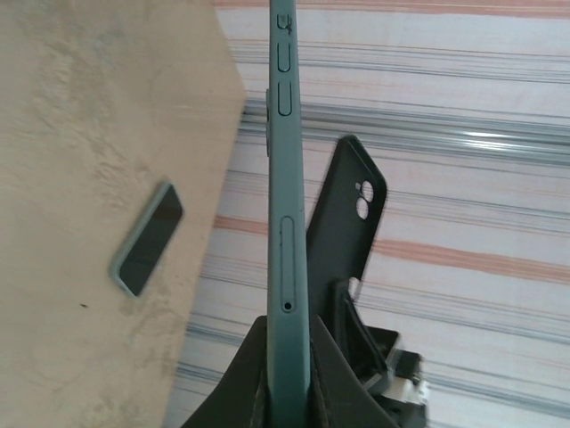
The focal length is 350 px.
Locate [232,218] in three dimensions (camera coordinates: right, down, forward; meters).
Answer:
(-0.106, 0.013, 0.745)

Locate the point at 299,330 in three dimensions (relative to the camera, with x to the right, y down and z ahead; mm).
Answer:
(4, 23, 69)

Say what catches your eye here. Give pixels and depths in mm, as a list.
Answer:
- phone [288,178]: 82 mm

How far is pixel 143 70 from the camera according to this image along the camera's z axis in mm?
399

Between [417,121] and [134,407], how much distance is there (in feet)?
2.338

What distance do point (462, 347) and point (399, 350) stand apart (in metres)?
0.404

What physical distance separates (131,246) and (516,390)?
657 millimetres

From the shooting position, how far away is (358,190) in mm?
279

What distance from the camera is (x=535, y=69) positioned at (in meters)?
0.541

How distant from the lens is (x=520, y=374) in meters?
0.589

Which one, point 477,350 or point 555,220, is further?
point 555,220

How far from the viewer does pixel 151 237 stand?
1.470ft

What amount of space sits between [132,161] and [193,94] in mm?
174

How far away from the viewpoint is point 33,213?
0.285 meters

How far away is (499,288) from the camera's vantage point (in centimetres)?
63.5

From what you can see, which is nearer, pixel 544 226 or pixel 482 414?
pixel 482 414

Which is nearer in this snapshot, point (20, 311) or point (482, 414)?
point (20, 311)

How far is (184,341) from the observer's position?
0.679m
